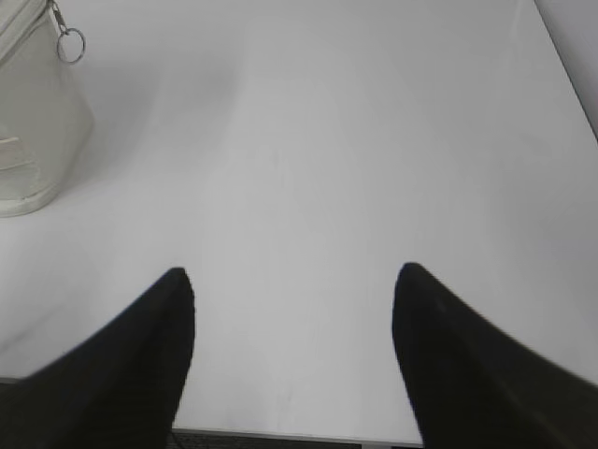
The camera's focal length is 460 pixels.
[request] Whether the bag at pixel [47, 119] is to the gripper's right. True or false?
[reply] false
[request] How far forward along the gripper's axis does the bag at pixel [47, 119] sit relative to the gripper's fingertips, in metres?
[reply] ~0.283 metres
